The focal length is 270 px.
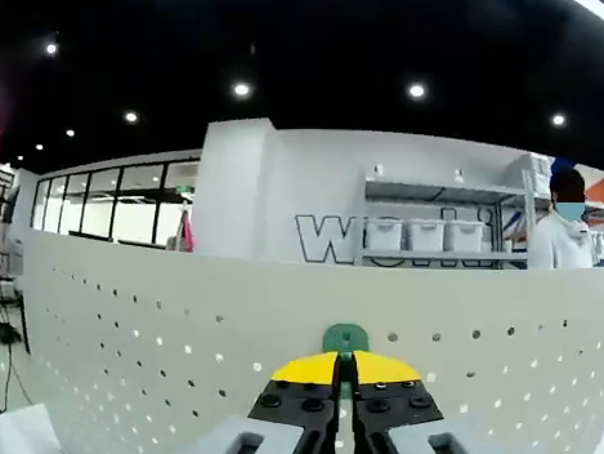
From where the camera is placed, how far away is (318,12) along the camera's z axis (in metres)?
1.787

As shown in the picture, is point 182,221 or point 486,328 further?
point 182,221

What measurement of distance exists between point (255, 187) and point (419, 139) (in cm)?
178.8

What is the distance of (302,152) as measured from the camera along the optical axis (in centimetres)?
282.6

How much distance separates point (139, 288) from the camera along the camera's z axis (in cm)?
17.3

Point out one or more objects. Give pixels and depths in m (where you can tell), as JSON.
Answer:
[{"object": "green hook assembly", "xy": [344, 339], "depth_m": 0.140}, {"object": "person", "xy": [562, 236]}, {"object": "mounting plate", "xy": [161, 339], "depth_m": 0.165}]

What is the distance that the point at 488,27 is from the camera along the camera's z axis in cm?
141.5

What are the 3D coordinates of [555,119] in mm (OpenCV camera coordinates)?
(2943, -1323, 1979)

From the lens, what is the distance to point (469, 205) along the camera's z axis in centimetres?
238.6

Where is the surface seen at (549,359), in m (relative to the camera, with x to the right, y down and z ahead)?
(0.163, 0.093, 0.111)

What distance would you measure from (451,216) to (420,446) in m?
2.798

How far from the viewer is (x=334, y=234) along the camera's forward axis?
2.602m

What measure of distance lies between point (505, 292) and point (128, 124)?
14.754 feet

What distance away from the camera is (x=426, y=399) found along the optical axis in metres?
0.066

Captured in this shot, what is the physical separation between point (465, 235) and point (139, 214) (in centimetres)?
416.1

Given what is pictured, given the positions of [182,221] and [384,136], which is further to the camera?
[384,136]

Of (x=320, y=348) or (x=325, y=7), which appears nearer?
(x=320, y=348)

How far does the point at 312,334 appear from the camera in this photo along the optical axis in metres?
0.146
